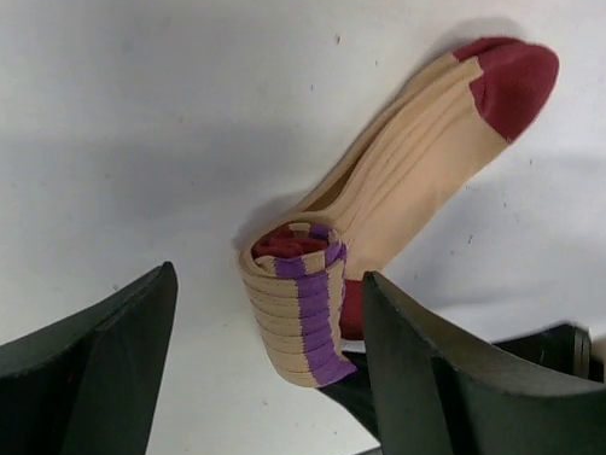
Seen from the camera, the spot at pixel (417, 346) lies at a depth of nine centimetres.
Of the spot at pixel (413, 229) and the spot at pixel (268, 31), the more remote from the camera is the spot at pixel (413, 229).
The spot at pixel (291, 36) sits nineteen centimetres from the camera.
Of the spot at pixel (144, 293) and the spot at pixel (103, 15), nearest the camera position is the spot at pixel (144, 293).
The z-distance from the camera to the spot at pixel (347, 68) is twenty-one centimetres.
